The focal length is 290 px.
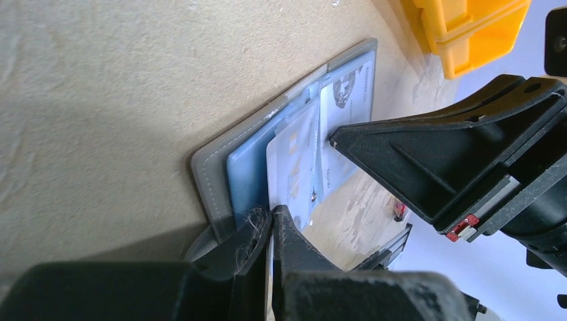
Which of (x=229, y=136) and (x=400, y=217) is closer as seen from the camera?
(x=229, y=136)

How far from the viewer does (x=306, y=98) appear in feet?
0.51

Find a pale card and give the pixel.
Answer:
(294, 160)

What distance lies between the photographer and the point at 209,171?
0.12m

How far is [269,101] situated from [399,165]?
0.09 meters

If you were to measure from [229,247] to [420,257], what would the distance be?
0.73 m

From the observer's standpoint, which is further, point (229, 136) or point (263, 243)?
point (229, 136)

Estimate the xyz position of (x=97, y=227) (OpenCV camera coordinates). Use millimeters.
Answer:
(-61, 21, 92)

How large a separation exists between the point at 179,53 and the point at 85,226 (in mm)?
63

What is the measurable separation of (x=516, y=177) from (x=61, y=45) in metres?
0.21

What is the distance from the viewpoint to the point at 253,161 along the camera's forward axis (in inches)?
5.16

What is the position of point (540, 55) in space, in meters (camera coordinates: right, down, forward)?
(0.508, -0.217, 0.572)

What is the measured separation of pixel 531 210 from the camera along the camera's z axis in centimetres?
16.9

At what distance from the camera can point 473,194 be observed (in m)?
0.16

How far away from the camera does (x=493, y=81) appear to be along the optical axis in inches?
7.39

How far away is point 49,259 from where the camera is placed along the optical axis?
0.275ft

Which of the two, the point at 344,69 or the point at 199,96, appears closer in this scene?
the point at 199,96

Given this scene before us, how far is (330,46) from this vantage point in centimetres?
16.7
